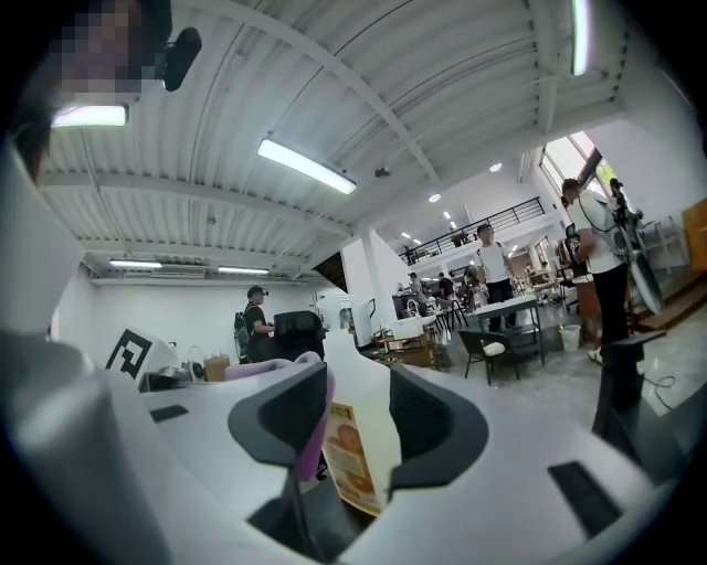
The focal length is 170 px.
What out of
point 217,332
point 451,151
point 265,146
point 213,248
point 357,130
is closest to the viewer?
point 265,146

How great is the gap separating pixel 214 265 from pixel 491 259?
5.680 metres

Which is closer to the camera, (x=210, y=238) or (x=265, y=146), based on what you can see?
(x=265, y=146)

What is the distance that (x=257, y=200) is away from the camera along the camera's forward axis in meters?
2.093

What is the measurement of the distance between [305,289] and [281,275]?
0.927 m

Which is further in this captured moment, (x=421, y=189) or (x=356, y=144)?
(x=421, y=189)

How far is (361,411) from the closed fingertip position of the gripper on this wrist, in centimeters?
7.2

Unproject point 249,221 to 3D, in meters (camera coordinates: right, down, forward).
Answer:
(-1.868, -1.091, 2.509)

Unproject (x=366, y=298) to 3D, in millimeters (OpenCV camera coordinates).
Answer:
(219, 339, 3842)

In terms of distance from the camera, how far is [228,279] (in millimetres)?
4022

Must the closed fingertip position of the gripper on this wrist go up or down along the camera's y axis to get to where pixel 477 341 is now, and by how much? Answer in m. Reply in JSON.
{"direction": "down", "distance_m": 0.484}

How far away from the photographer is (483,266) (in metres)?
1.973

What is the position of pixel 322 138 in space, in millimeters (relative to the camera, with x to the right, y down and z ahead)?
(-384, -1611, 1482)

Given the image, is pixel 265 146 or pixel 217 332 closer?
pixel 265 146

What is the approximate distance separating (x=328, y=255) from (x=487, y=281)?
3.360 meters

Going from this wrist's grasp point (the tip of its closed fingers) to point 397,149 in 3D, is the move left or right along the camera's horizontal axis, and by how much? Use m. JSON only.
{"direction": "right", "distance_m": 0.526}

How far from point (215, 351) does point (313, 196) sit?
449.7 cm

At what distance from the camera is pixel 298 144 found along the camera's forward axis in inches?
58.15

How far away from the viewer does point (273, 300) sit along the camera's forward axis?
466.6cm

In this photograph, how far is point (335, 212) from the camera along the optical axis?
2.908 meters

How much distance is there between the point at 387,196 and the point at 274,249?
2.798 m

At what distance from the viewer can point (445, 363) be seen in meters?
2.233

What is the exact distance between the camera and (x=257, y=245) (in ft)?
11.020

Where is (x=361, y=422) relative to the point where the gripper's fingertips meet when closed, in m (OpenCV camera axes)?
(0.012, 0.076, 0.023)

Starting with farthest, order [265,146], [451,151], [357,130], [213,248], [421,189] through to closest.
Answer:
[213,248]
[421,189]
[451,151]
[357,130]
[265,146]

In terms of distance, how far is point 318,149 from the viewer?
1615 mm

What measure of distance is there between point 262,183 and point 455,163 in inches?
111.23
